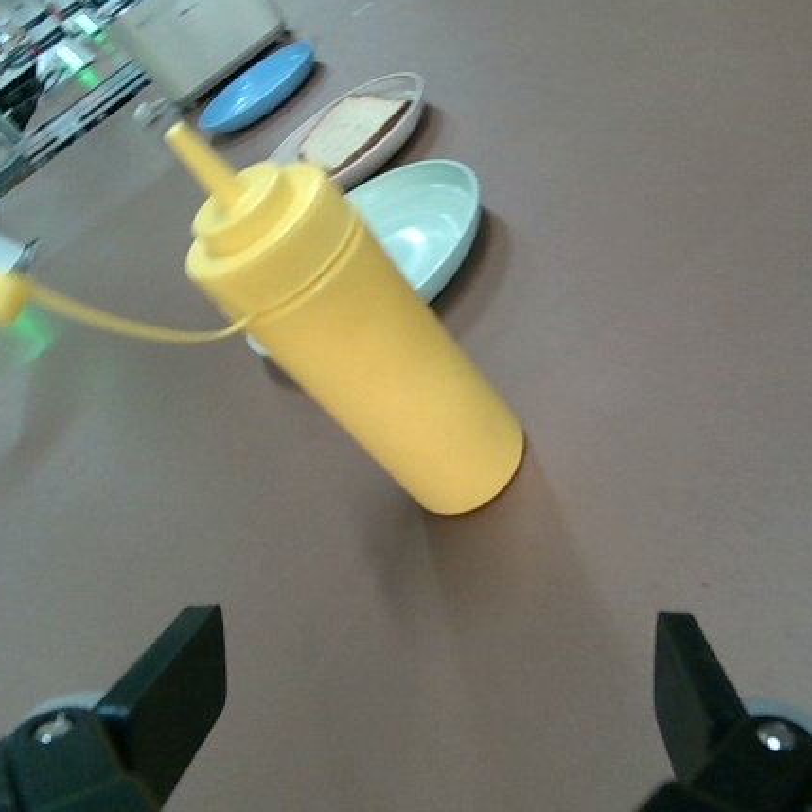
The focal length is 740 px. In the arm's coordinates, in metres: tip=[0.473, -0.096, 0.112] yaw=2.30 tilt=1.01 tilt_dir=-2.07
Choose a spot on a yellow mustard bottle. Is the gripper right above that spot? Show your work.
Yellow mustard bottle: at (286, 254)
Going straight down, the gripper lands at: (635, 773)
Gap right in the picture ≈ -0.044 m
Gap up in the picture ≈ 0.126 m
Picture right, in the arm's axes = (cos(yaw), sin(yaw)) = (cos(2.30), sin(2.30)) = (-0.666, 0.746)
Picture up, in the arm's axes = (-sin(yaw), cos(yaw)) = (-0.746, -0.666)
Move = gap right * picture right + gap up * picture up = -0.044 * (-0.666, 0.746) + 0.126 * (-0.746, -0.666) = (-0.065, -0.117) m
Target = tip + move = (0.473, -0.096) + (-0.065, -0.117) = (0.408, -0.213) m
Length of the move = sqrt((-0.065)^2 + (-0.117)^2) = 0.134 m
Lined up (within 0.02 m)? 0.134 >= 0.02, so no
